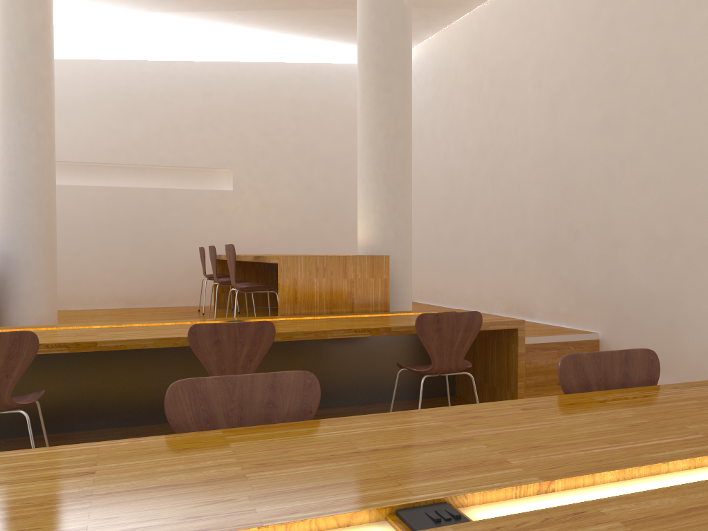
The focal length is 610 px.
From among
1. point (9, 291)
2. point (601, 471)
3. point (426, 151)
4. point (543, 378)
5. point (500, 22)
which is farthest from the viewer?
point (426, 151)

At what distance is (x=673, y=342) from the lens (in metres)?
4.12

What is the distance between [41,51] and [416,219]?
4477 mm

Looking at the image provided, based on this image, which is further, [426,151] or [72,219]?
[426,151]

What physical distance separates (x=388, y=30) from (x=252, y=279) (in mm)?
3379

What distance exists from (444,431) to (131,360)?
2.64 metres

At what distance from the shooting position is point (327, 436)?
4.36 ft

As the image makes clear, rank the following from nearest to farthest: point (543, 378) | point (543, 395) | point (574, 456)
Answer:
point (574, 456) → point (543, 395) → point (543, 378)

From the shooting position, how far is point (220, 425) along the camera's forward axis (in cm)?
152

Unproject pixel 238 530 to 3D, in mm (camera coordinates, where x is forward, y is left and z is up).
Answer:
(881, 166, -381)

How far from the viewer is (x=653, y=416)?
148 centimetres

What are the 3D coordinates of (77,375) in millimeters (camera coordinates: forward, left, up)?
(3439, 1549, -618)

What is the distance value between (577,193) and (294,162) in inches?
148

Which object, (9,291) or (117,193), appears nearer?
(9,291)

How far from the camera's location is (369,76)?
4624mm

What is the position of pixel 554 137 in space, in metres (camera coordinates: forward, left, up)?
(5.24, -1.71, 1.10)

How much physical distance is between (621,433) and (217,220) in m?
6.45

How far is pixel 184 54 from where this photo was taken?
729cm

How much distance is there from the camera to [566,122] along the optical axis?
510 centimetres

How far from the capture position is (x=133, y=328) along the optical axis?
323cm

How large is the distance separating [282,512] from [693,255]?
3835 mm

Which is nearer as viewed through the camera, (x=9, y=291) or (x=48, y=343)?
(x=48, y=343)

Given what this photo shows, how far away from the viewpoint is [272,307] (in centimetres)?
707
